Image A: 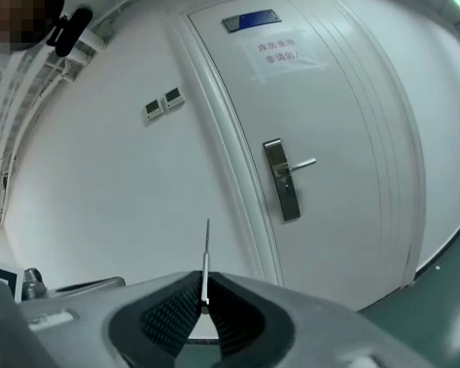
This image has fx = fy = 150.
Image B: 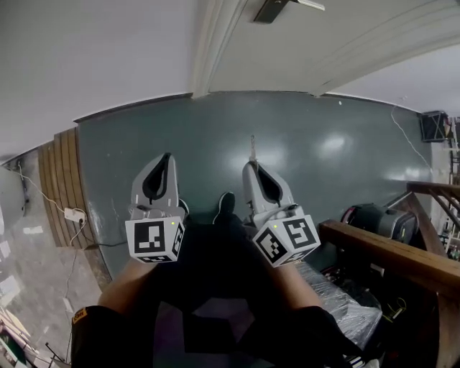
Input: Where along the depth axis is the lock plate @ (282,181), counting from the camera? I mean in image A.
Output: About 58.2 cm.
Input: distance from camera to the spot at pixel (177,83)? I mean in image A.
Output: About 57.9 cm.
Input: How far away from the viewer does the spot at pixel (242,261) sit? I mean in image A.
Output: About 61.9 cm.
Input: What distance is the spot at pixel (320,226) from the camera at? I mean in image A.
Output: About 59.1 cm.
